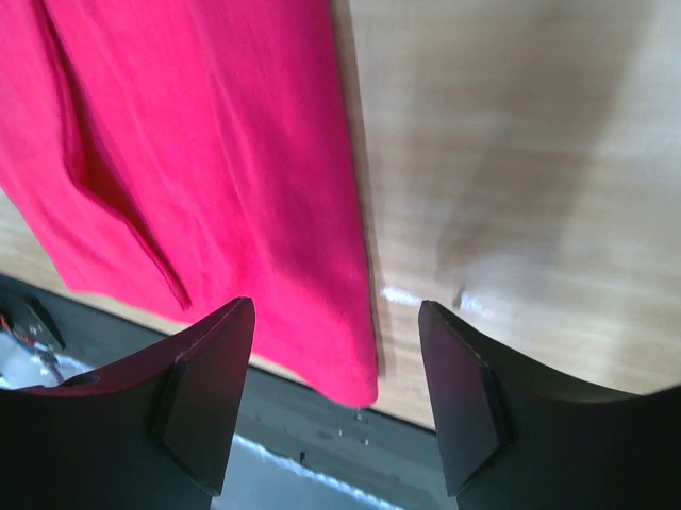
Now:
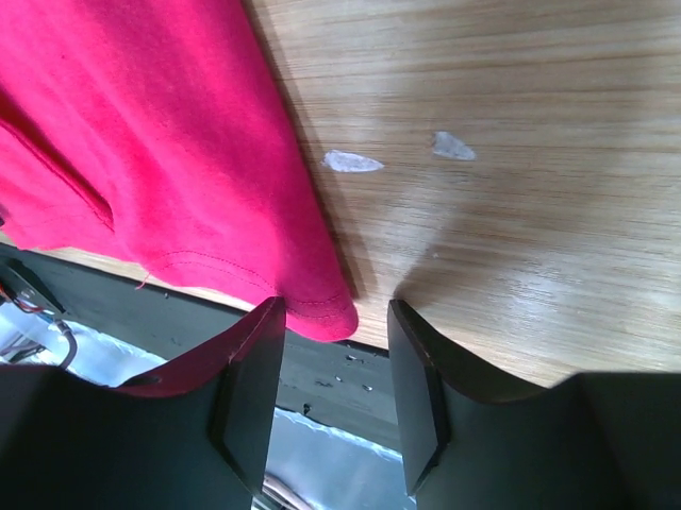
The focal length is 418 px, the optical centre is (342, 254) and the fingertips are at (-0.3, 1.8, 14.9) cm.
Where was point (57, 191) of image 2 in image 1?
[140, 266]
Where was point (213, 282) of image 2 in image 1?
[260, 350]
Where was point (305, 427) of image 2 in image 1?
[291, 472]
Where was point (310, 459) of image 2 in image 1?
[284, 500]
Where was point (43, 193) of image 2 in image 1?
[123, 264]
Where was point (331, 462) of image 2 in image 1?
[305, 504]
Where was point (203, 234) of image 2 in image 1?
[267, 317]
